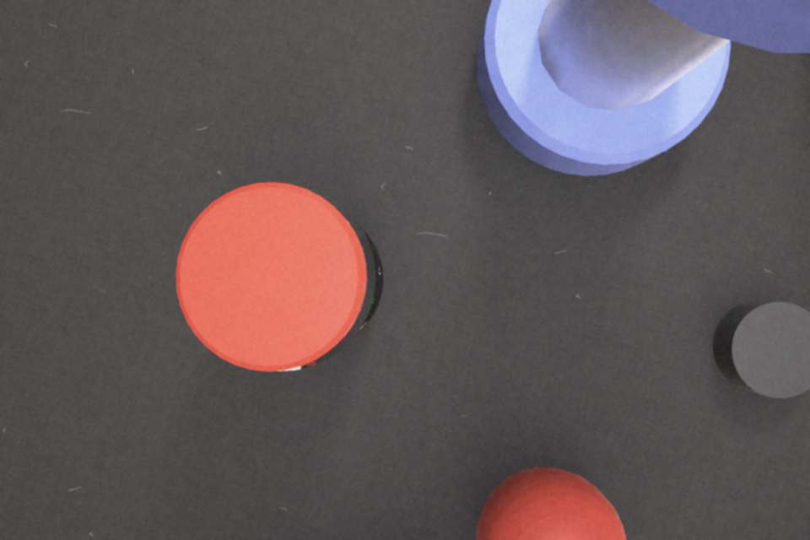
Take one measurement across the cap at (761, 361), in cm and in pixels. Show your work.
Real span ≈ 4.3 cm
Opposite edges: (761, 301), (761, 394)
Apparent span = 394 - 301 = 93 px
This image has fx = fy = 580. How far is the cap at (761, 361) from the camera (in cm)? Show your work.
Depth = focal length · real span / apparent span = 580 · 4.3 / 93 = 26.8 cm
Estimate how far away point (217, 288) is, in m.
0.19
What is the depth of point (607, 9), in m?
0.18
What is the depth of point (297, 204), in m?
0.19
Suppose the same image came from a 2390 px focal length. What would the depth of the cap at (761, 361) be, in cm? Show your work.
Depth = focal length · real span / apparent span = 2390 · 4.3 / 93 = 110.5 cm
